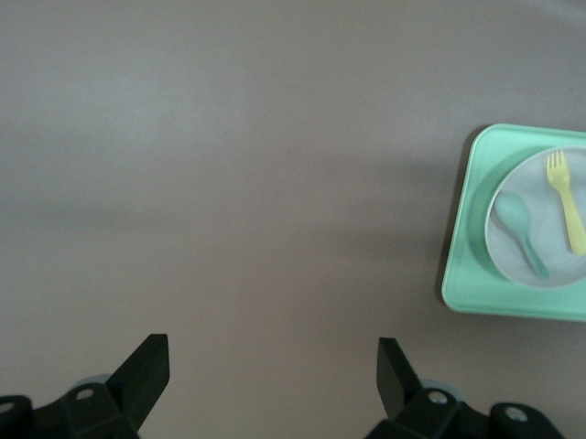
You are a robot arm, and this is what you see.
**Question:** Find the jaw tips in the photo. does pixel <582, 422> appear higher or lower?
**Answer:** Lower

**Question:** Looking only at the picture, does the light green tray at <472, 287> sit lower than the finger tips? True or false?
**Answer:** False

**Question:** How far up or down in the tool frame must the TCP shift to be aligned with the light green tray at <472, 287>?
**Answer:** 62 mm down

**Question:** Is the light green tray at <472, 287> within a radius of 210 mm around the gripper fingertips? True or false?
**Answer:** False

